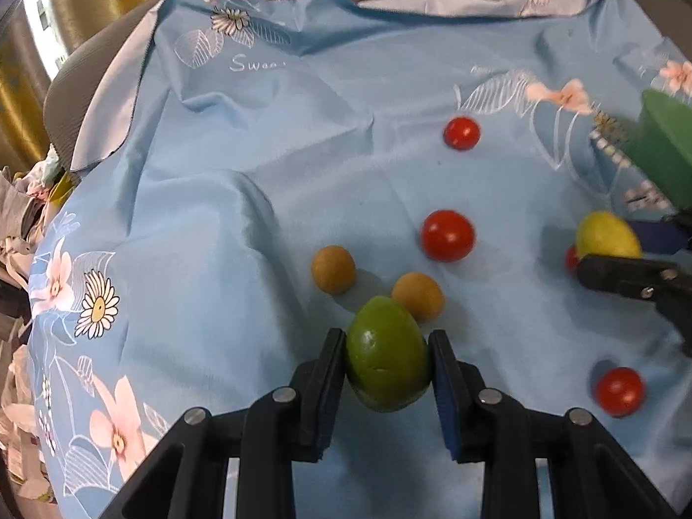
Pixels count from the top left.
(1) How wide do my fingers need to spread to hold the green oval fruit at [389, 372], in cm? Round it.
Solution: I'd say 3 centimetres.
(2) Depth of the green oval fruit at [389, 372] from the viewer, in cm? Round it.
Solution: The depth is 10 centimetres.
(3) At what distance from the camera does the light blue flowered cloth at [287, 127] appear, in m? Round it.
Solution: About 0.21 metres from the camera.
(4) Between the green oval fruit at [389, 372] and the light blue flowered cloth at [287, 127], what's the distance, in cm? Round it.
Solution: Just about 19 centimetres.
